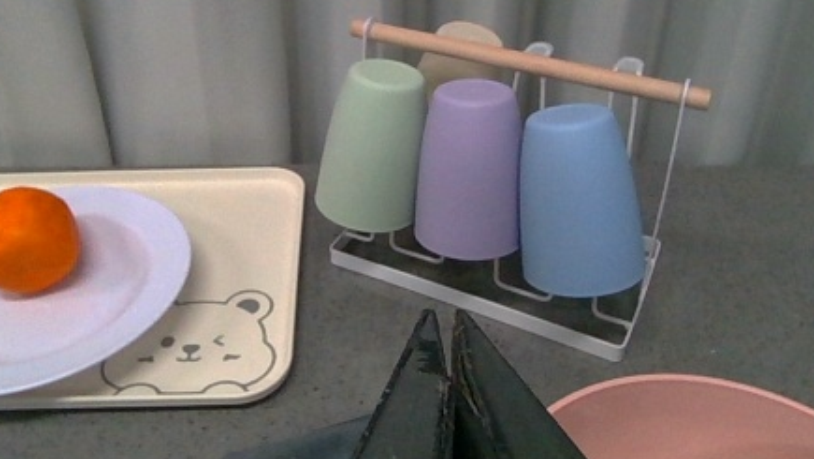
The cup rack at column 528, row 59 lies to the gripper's right.
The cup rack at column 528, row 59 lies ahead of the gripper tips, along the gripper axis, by 0.409 m.
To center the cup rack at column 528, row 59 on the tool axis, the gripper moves 0.105 m right and 0.129 m down.
